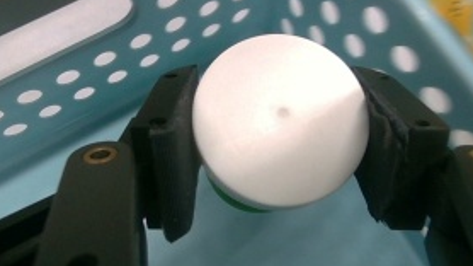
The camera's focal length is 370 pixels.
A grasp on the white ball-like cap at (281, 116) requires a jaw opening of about 36 millimeters.
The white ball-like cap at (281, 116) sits 74 millimeters from the camera.
